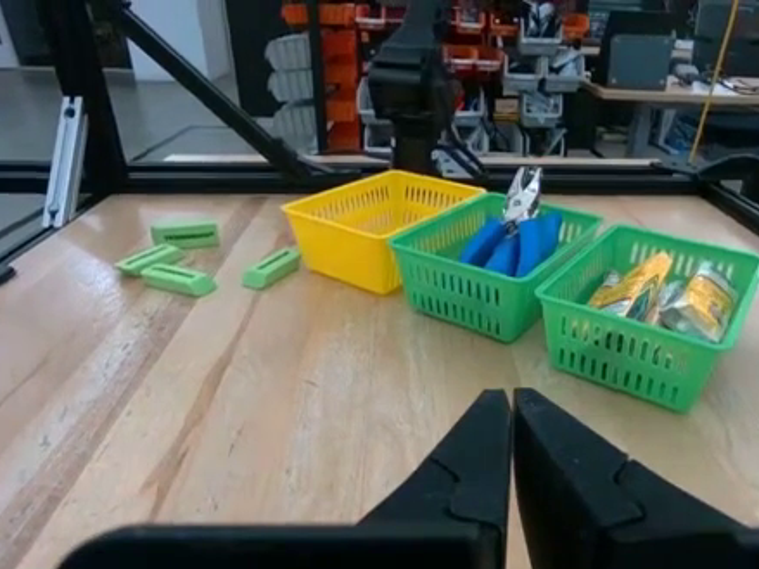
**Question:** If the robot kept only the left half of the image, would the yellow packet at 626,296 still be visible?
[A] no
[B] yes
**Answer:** A

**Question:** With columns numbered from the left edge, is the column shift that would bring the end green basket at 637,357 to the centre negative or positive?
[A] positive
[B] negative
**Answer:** B

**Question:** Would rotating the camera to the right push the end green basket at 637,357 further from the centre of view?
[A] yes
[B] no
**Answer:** B

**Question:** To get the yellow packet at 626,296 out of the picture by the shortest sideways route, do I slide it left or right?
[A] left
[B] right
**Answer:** B

